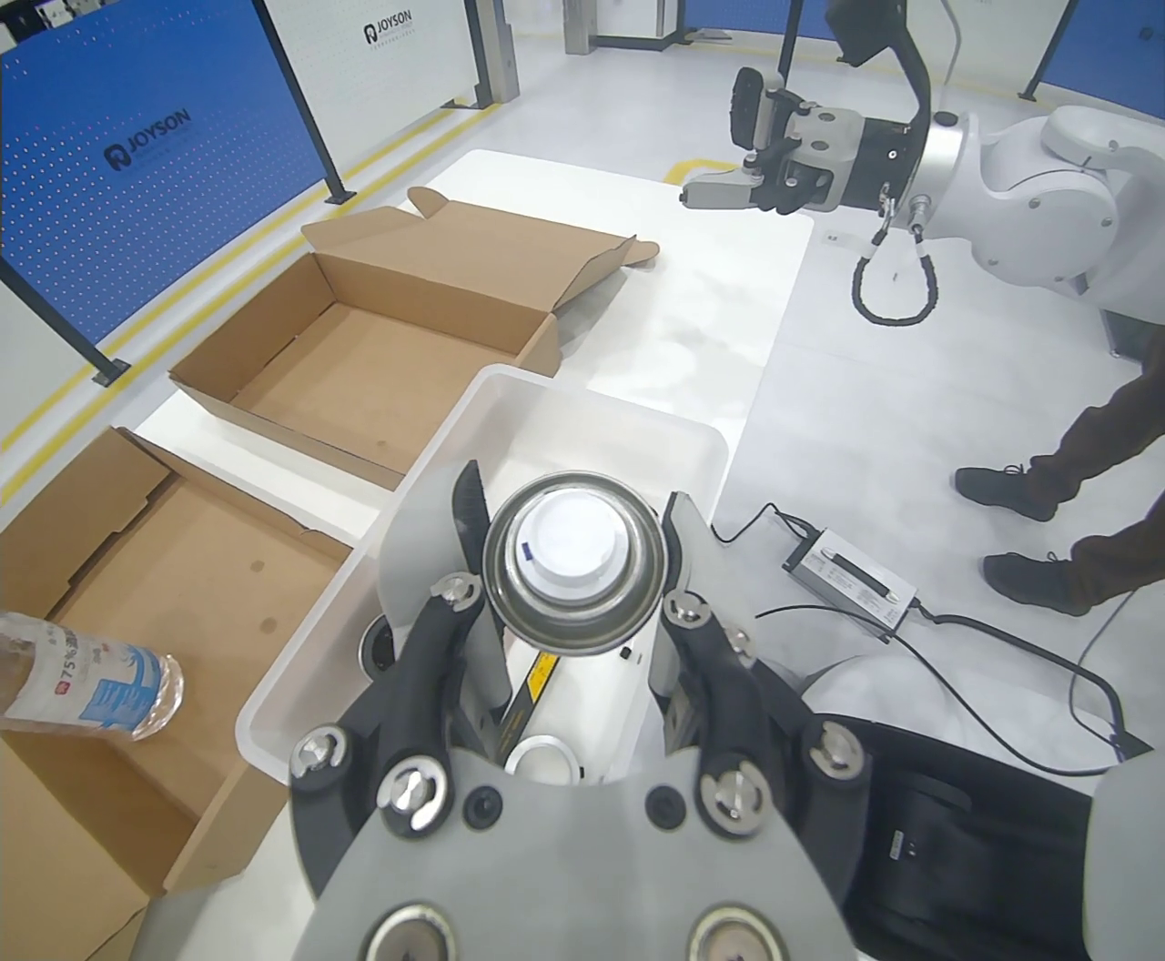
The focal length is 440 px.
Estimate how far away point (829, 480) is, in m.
1.24
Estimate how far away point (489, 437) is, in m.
0.37
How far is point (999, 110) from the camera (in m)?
2.56
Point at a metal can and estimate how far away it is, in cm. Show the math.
Pixel: (576, 555)
Edges: (482, 563), (665, 563)
Size in the image = 665 − 482 = 183 px
Actual size ≈ 4.6 cm
Depth = focal length × actual size ÷ size in the image = 440 × 4.6 ÷ 183 = 11.1 cm
